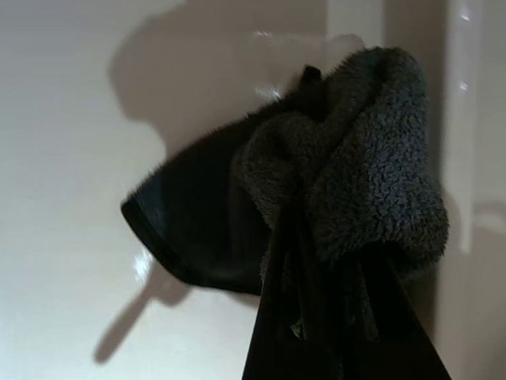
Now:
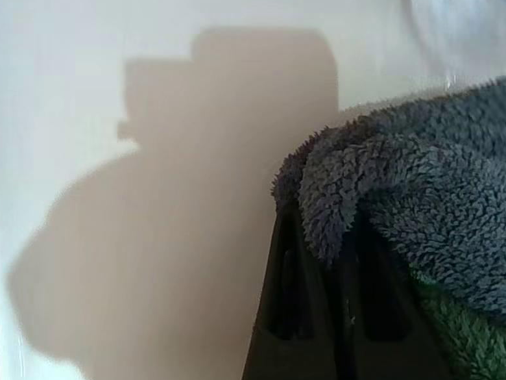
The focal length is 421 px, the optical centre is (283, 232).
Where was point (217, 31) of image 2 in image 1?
out of view
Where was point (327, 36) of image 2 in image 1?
out of view
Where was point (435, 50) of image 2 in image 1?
out of view
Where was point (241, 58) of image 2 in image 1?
out of view
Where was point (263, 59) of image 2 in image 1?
out of view
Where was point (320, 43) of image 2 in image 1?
out of view
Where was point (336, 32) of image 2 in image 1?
out of view
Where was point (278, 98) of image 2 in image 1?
out of view
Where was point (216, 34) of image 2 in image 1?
out of view
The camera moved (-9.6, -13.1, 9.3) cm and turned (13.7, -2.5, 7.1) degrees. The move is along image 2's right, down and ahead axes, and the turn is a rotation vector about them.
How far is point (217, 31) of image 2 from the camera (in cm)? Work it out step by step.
In image 1: out of view, so can't triangulate
Estimated depth ≈ 14.6 cm
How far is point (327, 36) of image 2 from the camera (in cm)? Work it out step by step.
In image 1: out of view, so can't triangulate
Estimated depth ≈ 15.2 cm
